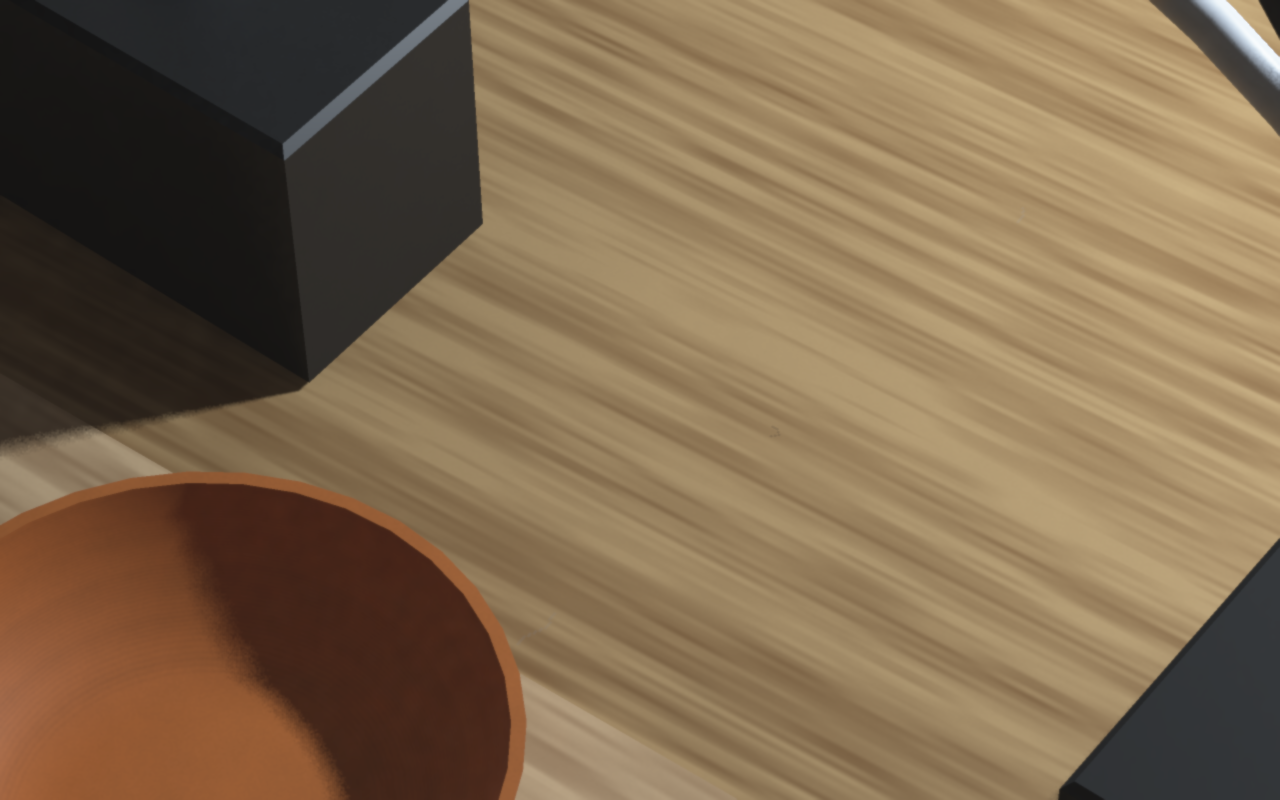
1. Give me the depth of the spot at [1173, 618].
Close to 34.9 inches.
2. Guess how far the spot at [126, 796] is from the lens.
Estimated at 33.6 inches.
3. Depth to the spot at [29, 573], please.
I'd say 34.2 inches.
4. Say the depth of the spot at [467, 27].
The spot at [467, 27] sits about 35.8 inches away.
5. What's the distance to the spot at [281, 46] from the camera position?
Roughly 35.2 inches from the viewpoint.
6. I'd like the distance from the camera to the spot at [140, 133].
Looks like 35.7 inches.
